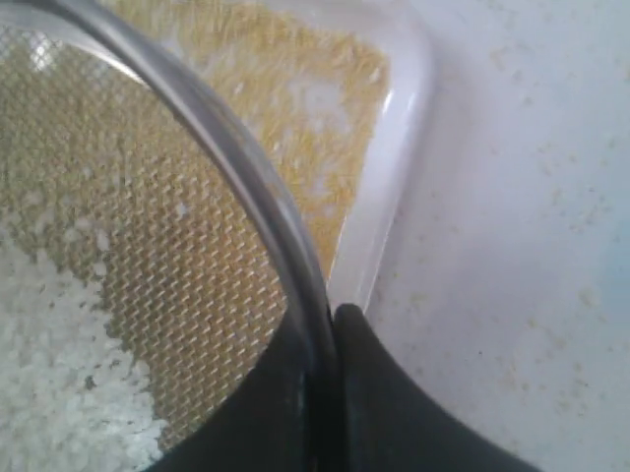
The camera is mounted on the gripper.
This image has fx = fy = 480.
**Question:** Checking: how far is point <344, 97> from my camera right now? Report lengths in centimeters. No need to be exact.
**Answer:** Roughly 18 cm

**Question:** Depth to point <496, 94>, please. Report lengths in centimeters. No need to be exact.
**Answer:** Roughly 18 cm

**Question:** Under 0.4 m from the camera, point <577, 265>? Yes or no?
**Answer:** Yes

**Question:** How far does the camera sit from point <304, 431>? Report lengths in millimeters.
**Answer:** Roughly 69 mm

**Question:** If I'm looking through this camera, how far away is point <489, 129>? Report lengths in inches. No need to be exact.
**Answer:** Roughly 7 in

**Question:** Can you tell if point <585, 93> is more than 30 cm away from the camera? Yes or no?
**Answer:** No

